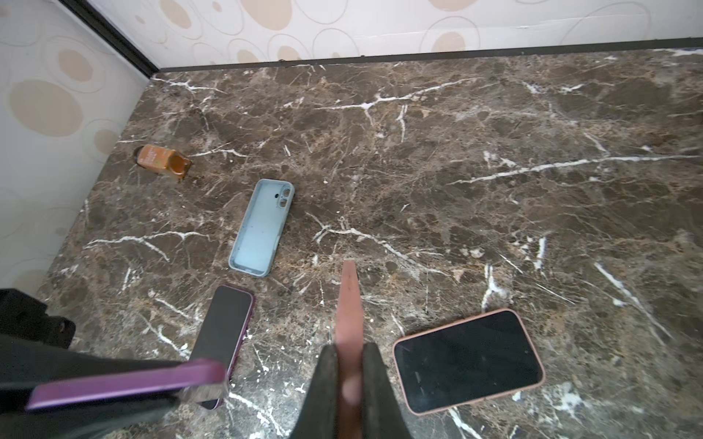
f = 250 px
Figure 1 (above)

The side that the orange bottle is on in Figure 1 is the left.
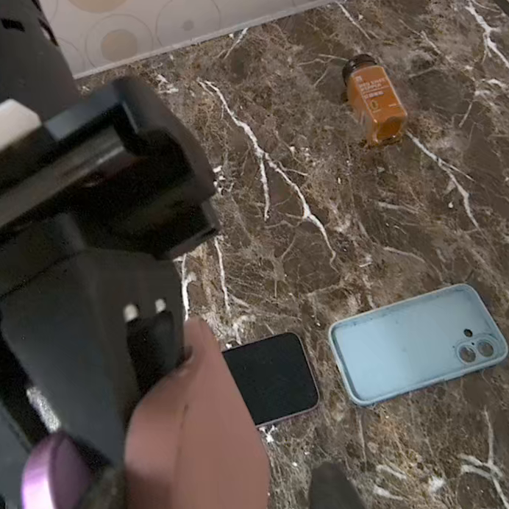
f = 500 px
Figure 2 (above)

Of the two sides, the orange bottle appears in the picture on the right.
